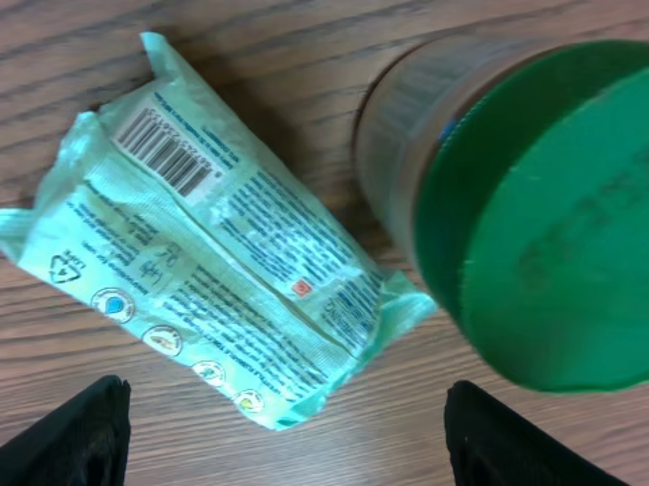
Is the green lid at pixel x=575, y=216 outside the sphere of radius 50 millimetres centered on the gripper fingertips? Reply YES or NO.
YES
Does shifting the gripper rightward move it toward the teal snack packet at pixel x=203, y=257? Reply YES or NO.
NO
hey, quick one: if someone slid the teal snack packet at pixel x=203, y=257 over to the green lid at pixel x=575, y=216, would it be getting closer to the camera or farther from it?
closer
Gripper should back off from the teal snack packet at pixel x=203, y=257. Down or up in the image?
down
